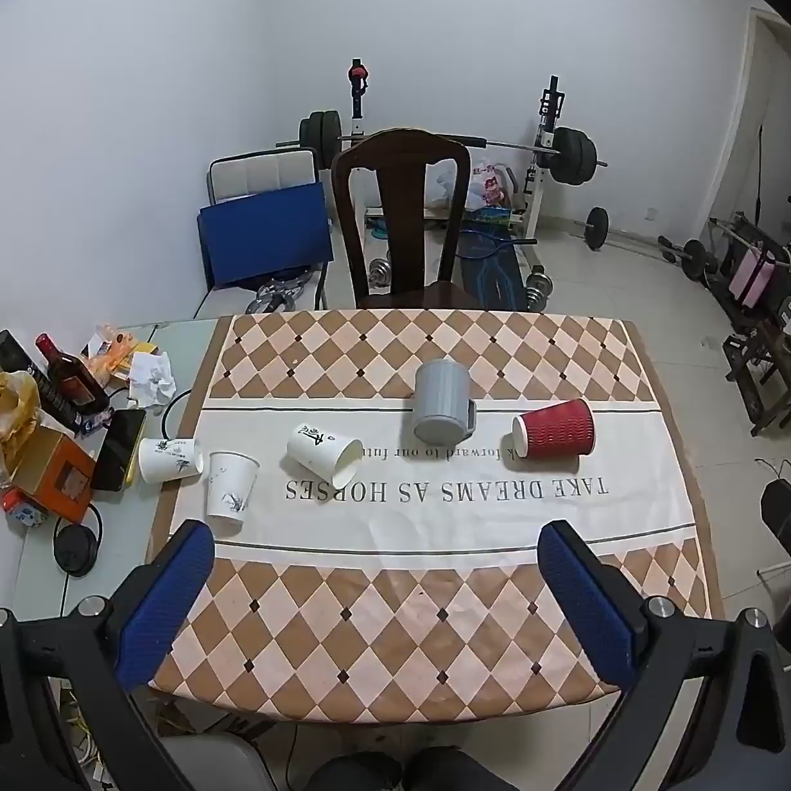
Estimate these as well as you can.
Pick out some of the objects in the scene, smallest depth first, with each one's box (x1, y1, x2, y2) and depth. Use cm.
1. orange cardboard box: [12, 426, 94, 523], 44.3 cm
2. white paper cup: [207, 451, 259, 524], 49.2 cm
3. white paper cup: [287, 424, 363, 489], 49.3 cm
4. red paper cup: [512, 399, 595, 459], 50.1 cm
5. white paper cup: [138, 439, 204, 483], 50.7 cm
6. gray mug: [413, 359, 476, 446], 52.3 cm
7. black smartphone: [91, 409, 146, 492], 54.5 cm
8. crumpled white tissue: [128, 351, 176, 408], 65.3 cm
9. dark wooden chair: [331, 128, 480, 309], 95.8 cm
10. black barbell: [276, 110, 607, 186], 149.5 cm

